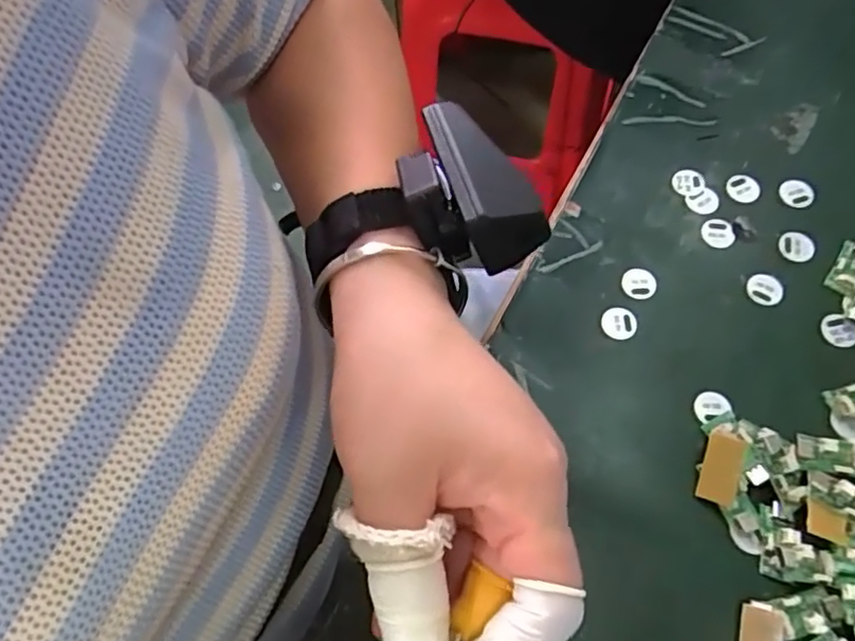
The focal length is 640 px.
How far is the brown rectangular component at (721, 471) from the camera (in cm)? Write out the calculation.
Edge pixels: (731, 431), (712, 503)
True size ~ 3.4 cm
Size in pixels = sqrt((731 - 712)**2 + (503 - 431)**2) = 74 px
Distance = focal length * true size / size in pixels = 640 * 3.4 / 74 = 29.4 cm
